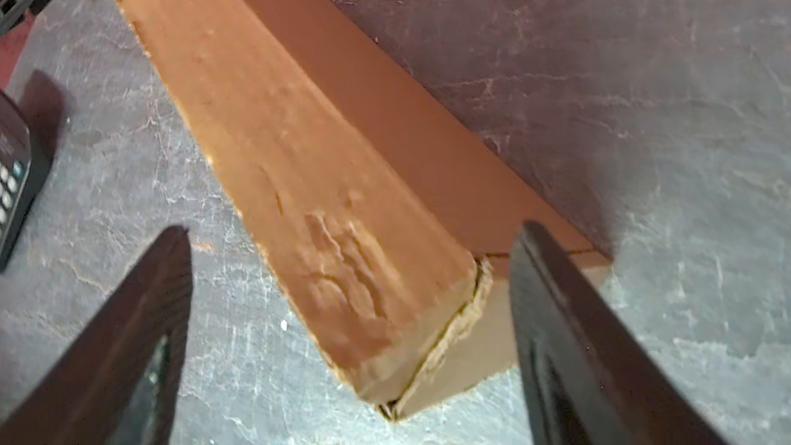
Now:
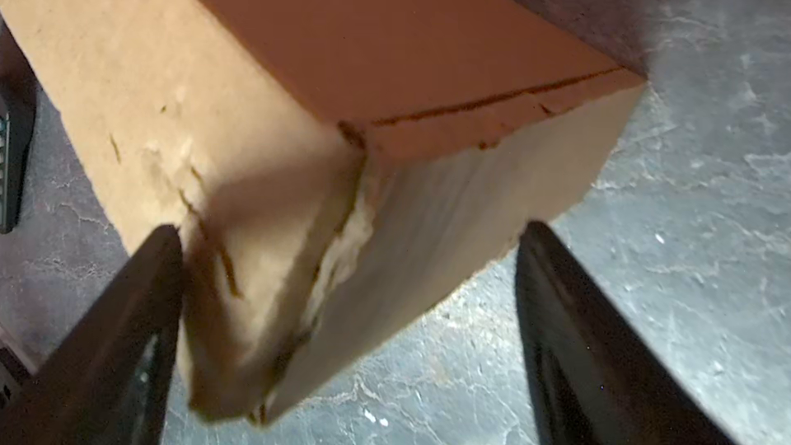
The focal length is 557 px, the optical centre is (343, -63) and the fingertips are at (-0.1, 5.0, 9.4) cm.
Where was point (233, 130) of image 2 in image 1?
[395, 230]
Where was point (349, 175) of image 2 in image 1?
[473, 280]
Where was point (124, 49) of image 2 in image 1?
[305, 152]
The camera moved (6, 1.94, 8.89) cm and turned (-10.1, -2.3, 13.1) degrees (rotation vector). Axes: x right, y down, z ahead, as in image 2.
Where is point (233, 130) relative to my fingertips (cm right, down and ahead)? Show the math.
Match in image 1: (395, 230)
Lens distortion: small
With the camera's turn undone = (395, 230) rotated by (10.1, 2.3, -13.1) degrees = (463, 96)
Disparity in x = 463 - 233 = 230 px
Pixels from centre = 463 - 343 = 120 px
Depth = (focal length · move right - pixels from centre · move ahead) / disparity = (557 · 6 - 120 · 8.89) / 230 = (3342 - 1066.8) / 230 = 2275.2 / 230 = 9.9 cm
Right of the camera ≈ -1.9 cm
Down from the camera ≈ 3.2 cm
From the fingertips = (right, down, depth) - fingertips = (-1.9, 3.2, 9.9) - (-0.1, 5.0, 9.4) = (-1.8, -1.8, 0.5) cm
Between the fingers? maybe
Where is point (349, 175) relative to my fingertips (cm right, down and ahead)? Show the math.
Match in image 1: (473, 280)
Lens distortion: small
With the camera's turn undone = (473, 280) rotated by (10.1, 2.3, -13.1) degrees = (544, 124)
Disparity in x = 544 - 349 = 195 px
Pixels from centre = 544 - 343 = 201 px
Depth = (focal length · move right - pixels from centre · move ahead) / disparity = (557 · 6 - 201 · 8.89) / 195 = (3342 - 1786.89) / 195 = 1555.11 / 195 = 8.0 cm
Right of the camera ≈ 0.1 cm
Down from the camera ≈ 3.2 cm
From the fingertips = (right, down, depth) - fingertips = (0.1, 3.2, 8.0) - (-0.1, 5.0, 9.4) = (0.2, -1.8, -1.4) cm
Between the fingers? no
